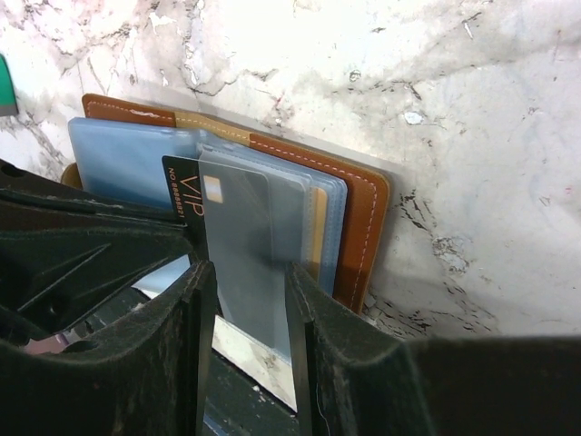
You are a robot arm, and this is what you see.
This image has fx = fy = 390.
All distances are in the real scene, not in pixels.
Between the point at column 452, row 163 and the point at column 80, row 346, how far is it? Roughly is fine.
about 10 cm
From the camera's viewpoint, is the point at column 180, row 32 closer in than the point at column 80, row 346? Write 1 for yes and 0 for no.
0
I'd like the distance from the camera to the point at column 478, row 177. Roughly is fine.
about 11 cm
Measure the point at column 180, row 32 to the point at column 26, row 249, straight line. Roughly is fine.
about 11 cm
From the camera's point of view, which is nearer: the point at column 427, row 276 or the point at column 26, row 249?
the point at column 427, row 276
